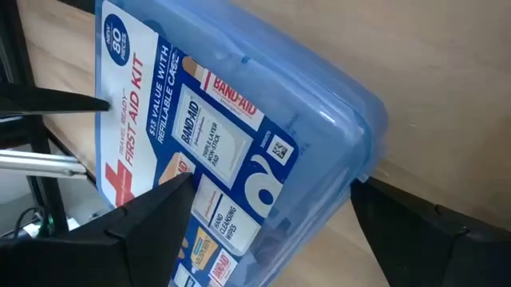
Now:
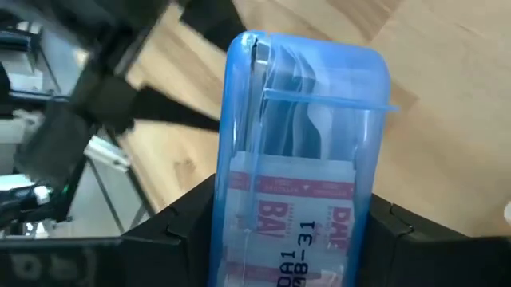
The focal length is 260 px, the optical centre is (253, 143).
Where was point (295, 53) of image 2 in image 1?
moved
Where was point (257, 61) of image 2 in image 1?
moved
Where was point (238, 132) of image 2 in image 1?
moved
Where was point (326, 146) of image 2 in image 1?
moved
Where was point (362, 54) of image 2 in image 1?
moved
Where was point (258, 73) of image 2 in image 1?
moved
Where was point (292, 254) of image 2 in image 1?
moved
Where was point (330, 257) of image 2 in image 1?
moved
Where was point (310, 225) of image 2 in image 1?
moved
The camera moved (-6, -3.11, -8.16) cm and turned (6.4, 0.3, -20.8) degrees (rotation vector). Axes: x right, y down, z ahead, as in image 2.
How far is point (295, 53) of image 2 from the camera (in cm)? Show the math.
Same point in image 1: it moved, so can't triangulate
Depth ~ 6.3 cm
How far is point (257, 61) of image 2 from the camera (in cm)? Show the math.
Same point in image 1: it moved, so can't triangulate
Depth ~ 6.2 cm
